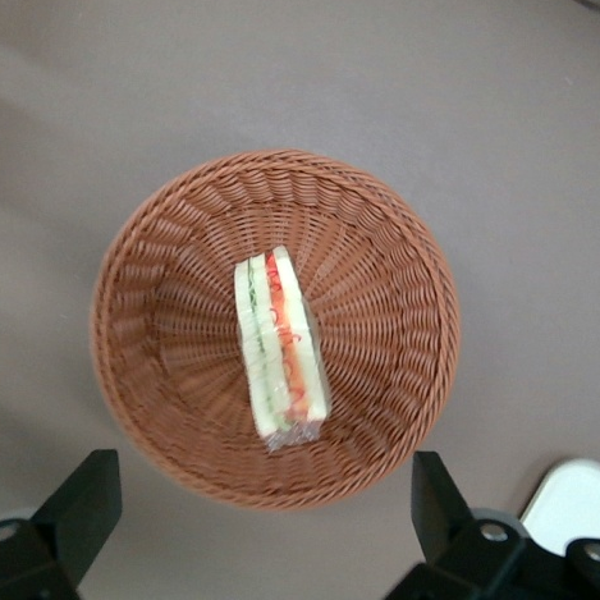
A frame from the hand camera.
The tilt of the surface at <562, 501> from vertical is 86 deg.
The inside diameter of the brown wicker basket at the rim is 27.1 centimeters.
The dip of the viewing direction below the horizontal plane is 81 deg.
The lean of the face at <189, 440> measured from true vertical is 37 deg.
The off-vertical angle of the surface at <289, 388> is 51 deg.
